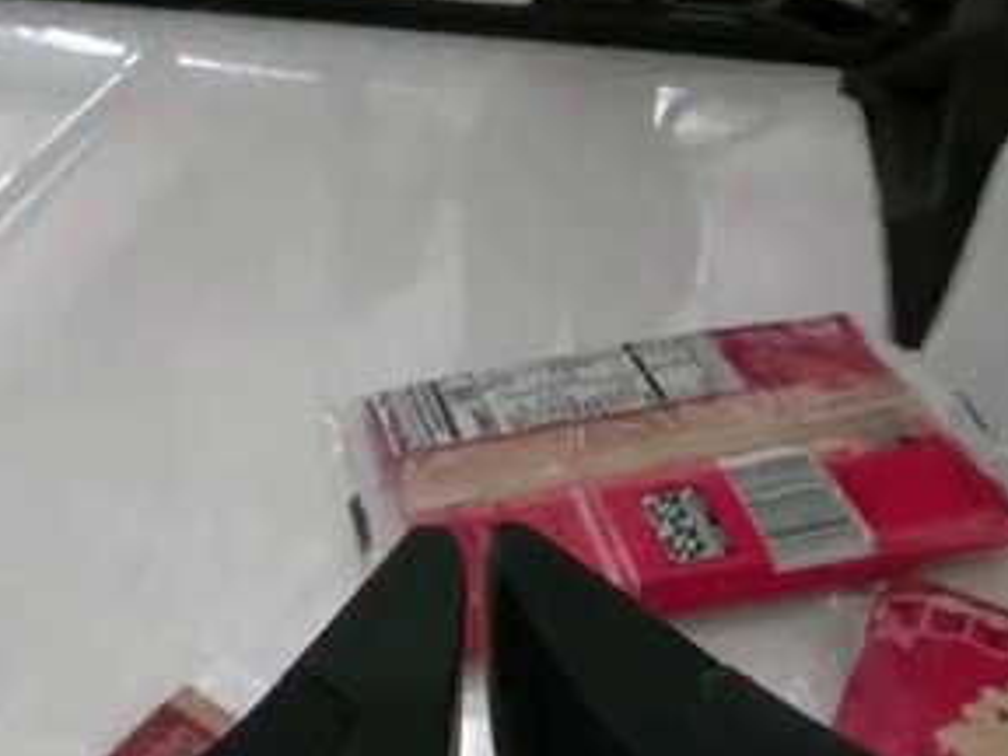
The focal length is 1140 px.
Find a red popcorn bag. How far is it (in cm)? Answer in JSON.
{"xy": [736, 467], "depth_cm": 30.7}
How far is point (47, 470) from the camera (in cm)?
33.7
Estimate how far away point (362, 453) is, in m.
0.333
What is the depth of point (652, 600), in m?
0.276
